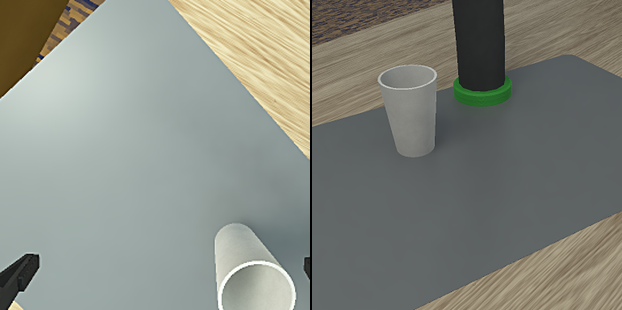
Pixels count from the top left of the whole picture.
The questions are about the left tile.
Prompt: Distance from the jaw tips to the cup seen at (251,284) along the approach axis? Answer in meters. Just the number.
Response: 0.217

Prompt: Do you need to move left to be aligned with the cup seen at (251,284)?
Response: No.

